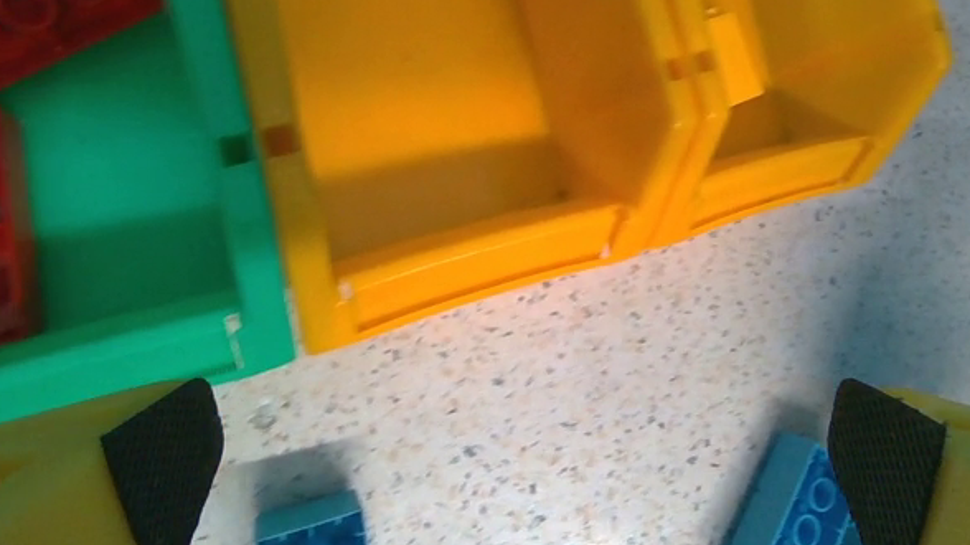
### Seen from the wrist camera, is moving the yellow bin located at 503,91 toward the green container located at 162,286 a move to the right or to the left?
Left.

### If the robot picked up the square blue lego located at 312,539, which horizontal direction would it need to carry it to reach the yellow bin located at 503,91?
Right.

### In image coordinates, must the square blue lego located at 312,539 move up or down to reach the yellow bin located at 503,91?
Up.

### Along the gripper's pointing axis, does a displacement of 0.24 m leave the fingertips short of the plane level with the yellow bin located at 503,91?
Nope.

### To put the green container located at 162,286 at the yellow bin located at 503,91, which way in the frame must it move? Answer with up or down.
Up.

